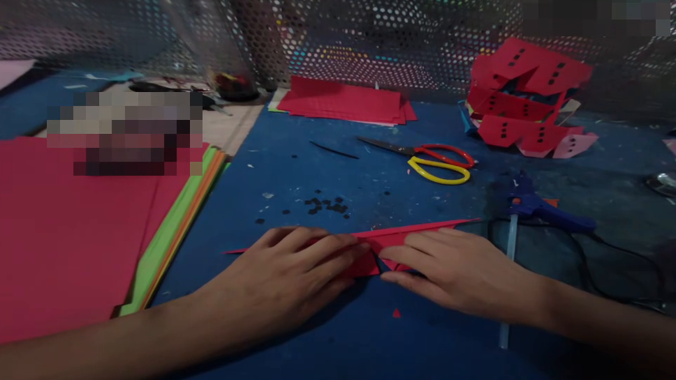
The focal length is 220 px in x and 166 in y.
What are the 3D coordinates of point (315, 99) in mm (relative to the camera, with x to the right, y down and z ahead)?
(-36, -223, 451)

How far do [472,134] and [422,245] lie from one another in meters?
0.341

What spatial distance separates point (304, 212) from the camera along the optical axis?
280 mm

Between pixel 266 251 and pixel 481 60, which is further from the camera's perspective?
pixel 481 60

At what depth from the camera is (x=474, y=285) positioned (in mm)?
146

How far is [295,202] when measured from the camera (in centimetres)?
28.9

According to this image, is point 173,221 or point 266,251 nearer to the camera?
point 266,251

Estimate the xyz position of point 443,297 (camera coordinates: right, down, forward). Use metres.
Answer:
(0.089, 0.123, 0.164)

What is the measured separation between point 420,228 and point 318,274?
137 mm

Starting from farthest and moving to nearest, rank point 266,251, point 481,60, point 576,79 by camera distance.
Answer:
point 481,60 > point 576,79 > point 266,251

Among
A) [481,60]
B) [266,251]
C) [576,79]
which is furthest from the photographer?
[481,60]

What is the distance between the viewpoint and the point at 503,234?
0.767ft

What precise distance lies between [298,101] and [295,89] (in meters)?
0.041

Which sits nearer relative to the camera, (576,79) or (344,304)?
(344,304)

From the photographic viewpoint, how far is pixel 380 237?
0.247 m

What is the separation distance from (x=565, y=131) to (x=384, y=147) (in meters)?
0.293

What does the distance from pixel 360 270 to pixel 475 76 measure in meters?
0.436

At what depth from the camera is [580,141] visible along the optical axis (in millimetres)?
313

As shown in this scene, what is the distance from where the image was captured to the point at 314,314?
18.6 centimetres

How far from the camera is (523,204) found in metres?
0.245

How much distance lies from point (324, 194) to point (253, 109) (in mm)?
272

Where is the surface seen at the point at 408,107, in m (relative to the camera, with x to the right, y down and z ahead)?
(0.144, -0.221, 0.445)

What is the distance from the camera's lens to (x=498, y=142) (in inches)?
12.77
